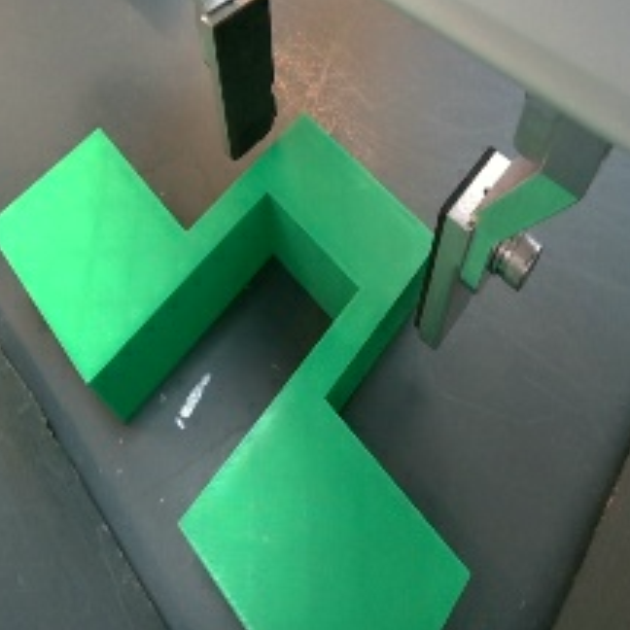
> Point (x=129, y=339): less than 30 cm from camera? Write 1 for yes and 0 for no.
1
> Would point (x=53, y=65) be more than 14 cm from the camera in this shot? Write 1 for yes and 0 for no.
1
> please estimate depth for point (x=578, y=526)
14.6 cm or so.
